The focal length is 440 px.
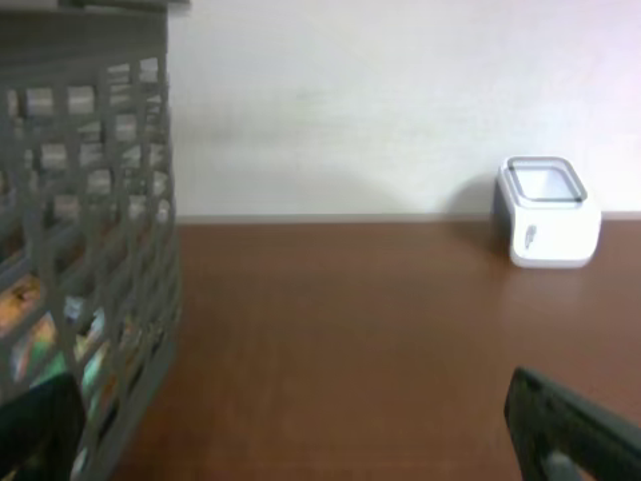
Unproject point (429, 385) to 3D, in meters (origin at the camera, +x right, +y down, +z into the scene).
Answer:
(0.086, 0.115, 0.347)

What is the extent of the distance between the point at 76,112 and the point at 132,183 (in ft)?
0.209

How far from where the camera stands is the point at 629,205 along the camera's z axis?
2.046ft

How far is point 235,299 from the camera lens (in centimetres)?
45.7

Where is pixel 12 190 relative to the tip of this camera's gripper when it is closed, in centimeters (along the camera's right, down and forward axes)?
(-10.7, -5.2, 5.7)

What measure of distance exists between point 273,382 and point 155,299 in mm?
118

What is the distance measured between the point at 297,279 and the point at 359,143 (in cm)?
22.2

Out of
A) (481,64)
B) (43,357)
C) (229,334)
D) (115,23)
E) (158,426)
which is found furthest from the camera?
(481,64)

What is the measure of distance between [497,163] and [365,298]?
29.5 cm

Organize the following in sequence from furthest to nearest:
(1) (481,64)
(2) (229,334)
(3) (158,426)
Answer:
(1) (481,64) → (2) (229,334) → (3) (158,426)

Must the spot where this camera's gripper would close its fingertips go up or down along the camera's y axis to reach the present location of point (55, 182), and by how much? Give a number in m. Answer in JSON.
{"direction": "up", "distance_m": 0.058}

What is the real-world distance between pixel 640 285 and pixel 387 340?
293mm

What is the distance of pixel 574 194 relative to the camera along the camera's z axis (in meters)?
0.515

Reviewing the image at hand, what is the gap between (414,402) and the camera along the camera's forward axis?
332mm

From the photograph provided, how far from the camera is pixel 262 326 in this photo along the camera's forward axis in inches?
16.40

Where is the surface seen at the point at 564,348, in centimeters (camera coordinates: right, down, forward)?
(21.2, 9.4, 38.7)

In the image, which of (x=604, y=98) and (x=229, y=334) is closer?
(x=229, y=334)

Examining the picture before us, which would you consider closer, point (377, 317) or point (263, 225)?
point (377, 317)

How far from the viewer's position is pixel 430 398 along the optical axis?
1.103 feet

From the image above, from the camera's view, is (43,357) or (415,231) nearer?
(43,357)

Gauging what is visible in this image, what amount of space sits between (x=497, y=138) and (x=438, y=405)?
39.5 centimetres

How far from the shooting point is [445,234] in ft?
1.933

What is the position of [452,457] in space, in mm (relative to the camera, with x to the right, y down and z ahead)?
(87, 144, 290)

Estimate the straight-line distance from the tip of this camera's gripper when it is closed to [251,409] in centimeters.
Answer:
25.4

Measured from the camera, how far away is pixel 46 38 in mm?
164

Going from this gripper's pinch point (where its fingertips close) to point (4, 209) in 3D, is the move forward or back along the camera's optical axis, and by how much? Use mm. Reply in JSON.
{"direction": "forward", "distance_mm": 55}

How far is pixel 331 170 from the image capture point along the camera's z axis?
2.022 ft
